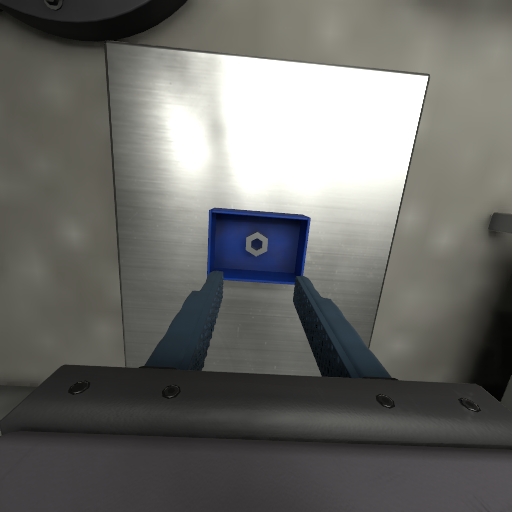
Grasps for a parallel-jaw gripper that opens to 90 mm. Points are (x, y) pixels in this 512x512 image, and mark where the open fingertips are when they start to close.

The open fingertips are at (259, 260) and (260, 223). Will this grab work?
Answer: Yes

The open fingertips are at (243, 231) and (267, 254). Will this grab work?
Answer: Yes

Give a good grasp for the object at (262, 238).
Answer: [[239, 244], [273, 240]]

